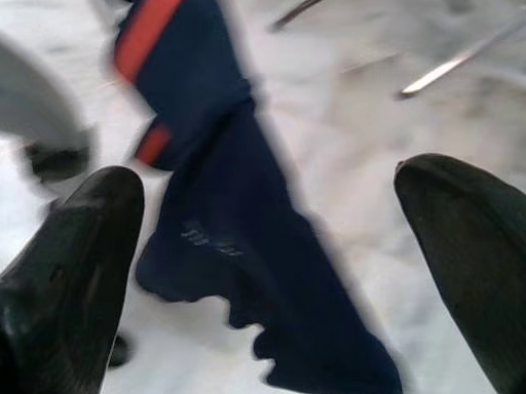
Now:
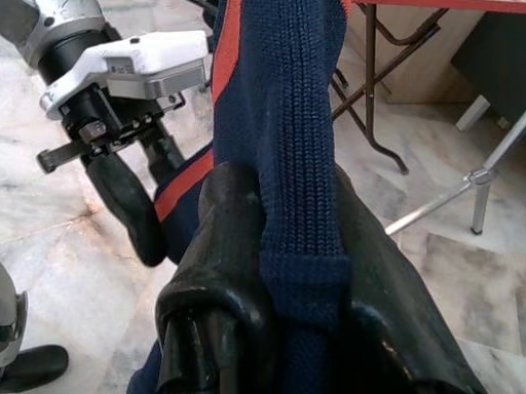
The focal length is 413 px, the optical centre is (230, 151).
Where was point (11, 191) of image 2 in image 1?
[63, 54]
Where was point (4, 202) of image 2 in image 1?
[58, 65]
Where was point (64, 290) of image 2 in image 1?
[124, 140]
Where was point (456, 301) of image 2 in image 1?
[504, 138]
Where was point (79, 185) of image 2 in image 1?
hidden
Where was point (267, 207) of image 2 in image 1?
on the gripper
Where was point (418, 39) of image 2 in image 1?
out of view
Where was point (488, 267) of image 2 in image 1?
out of view
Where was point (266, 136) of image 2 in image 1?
on the gripper
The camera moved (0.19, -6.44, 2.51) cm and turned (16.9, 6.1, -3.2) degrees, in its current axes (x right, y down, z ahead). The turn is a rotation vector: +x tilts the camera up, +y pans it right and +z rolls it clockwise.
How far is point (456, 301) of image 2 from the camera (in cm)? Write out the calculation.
In image 1: (504, 138)
Lens distortion: small
Without the rotation = (504, 138) rotated by (-16.9, -6.1, 3.2) degrees = (451, 273)
Shift in y = 273 - 301 = -28 px
Pixels from centre = 273 - 151 = 122 px
Depth = (focal length × move down - pixels from centre × move ahead) / shift = (413 × (-6.44) - 122 × 2.51) / (-28) = (-2659.72 - 306.22) / (-28) = -2965.94 / (-28) = 105.9 cm
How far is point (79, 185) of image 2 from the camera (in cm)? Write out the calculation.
In image 1: hidden, so can't triangulate
Depth ≈ 105.6 cm
